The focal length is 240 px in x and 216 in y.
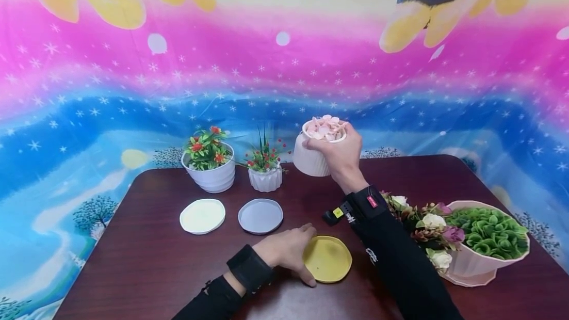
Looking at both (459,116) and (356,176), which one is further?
(459,116)

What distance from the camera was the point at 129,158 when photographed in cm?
66.4

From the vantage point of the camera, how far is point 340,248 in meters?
0.516

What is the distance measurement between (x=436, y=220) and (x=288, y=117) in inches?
17.01

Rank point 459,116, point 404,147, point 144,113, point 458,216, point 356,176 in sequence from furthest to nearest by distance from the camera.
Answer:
point 404,147 → point 459,116 → point 144,113 → point 458,216 → point 356,176

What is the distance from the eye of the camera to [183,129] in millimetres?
617

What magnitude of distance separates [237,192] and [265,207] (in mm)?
110

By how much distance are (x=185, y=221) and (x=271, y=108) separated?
0.376 meters

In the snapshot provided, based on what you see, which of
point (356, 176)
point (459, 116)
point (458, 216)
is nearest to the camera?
point (356, 176)

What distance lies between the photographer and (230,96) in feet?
2.033

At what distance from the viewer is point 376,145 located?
0.737 metres

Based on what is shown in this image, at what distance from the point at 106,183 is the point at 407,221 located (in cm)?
68.6

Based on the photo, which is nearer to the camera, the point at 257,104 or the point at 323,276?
the point at 323,276

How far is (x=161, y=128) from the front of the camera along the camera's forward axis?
619 millimetres

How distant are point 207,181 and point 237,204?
9.8 cm

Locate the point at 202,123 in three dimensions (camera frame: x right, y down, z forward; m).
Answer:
(-0.209, -0.104, 0.629)

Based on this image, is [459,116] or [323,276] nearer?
[323,276]

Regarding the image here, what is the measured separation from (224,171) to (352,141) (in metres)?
0.326

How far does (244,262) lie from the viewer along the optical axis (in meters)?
0.390

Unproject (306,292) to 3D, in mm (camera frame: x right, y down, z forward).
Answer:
(42, 284, 454)

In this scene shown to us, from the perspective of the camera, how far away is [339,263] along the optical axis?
19.27 inches

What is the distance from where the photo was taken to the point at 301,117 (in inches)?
25.82

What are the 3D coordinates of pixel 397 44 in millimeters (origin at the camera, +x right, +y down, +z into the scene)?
(220, -250, 478)
